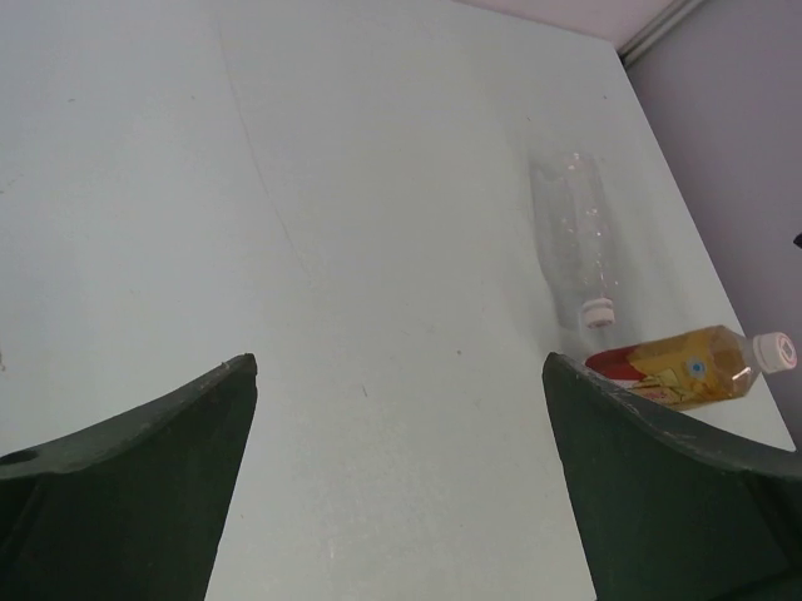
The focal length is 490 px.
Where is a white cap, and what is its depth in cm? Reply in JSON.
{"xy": [775, 353], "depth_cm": 37.9}
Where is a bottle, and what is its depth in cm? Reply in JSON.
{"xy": [697, 368], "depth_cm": 41.7}
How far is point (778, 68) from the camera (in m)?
0.705
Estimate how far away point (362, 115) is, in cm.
48.6
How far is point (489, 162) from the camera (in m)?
0.559
